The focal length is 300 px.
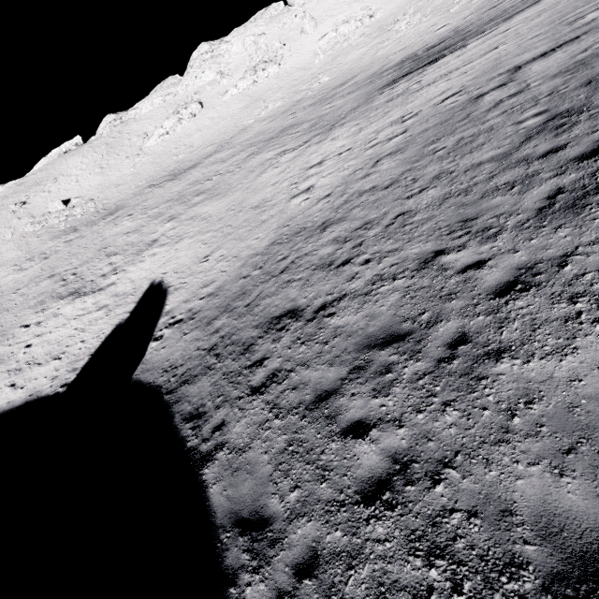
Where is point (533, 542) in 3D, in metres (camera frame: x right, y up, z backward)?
(2.38, -2.47, -3.05)

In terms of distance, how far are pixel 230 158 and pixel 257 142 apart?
3.59 metres

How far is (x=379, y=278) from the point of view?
813cm

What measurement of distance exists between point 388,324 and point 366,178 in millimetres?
9525

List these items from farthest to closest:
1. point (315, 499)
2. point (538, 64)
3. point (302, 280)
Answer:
point (538, 64)
point (302, 280)
point (315, 499)

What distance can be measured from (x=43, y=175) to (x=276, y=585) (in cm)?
7196

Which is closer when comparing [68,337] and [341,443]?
[341,443]

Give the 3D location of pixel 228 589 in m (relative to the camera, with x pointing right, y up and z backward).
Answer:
(-1.07, -4.38, -4.53)

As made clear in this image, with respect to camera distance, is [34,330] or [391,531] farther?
[34,330]

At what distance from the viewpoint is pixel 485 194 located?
7906mm

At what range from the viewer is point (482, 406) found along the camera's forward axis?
4289 mm

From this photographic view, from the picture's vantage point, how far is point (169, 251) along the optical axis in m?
23.6

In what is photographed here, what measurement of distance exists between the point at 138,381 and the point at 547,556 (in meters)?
13.7

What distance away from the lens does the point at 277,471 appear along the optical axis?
18.4 ft

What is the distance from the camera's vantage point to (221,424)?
7.68 meters

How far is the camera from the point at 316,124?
2723 cm

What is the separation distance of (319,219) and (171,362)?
9045 mm

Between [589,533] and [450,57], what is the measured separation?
2695 cm

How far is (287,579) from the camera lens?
4.15m

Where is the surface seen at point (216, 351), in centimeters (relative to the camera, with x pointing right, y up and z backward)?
(-301, -189, -1088)

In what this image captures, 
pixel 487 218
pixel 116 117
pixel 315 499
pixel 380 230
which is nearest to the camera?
pixel 315 499

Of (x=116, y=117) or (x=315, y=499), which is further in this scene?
(x=116, y=117)

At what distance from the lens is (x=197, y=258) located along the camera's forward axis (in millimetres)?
20156
